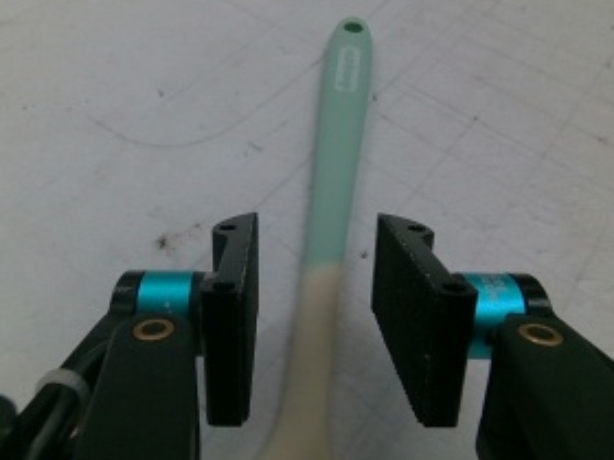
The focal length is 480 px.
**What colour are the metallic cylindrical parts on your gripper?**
They are a bright metallic blue.

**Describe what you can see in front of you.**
A long utensil with a pale green handle and a cream-coloured lower part lies on a pale, scuffed surface. Your two black gripper jaws are open on either side of it. The handle has a small hole at its far end.

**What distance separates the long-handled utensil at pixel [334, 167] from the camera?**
about 13.5 centimeters

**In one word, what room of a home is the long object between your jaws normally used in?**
Kitchen

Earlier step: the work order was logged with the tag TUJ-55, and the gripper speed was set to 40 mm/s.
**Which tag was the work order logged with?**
The work order was logged with the tag TUJ-55.

